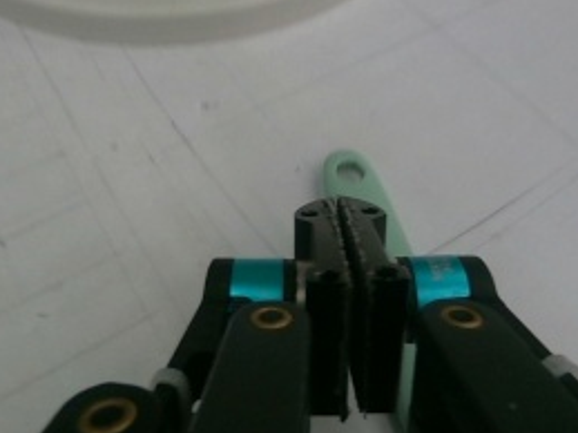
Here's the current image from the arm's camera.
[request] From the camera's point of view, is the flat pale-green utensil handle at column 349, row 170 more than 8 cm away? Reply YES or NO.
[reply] YES
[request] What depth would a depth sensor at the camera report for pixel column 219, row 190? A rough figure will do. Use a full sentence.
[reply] The camera's distance to pixel column 219, row 190 comes out to 13 cm.
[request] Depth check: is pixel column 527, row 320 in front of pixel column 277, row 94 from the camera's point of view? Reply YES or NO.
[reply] YES
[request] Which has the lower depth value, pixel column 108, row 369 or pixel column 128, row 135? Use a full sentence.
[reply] Checking pixel column 108, row 369 against pixel column 128, row 135, the one with less depth is pixel column 108, row 369.
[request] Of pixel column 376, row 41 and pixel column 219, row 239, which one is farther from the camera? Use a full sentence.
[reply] Between pixel column 219, row 239 and pixel column 376, row 41, the object deeper in the scene is pixel column 376, row 41.
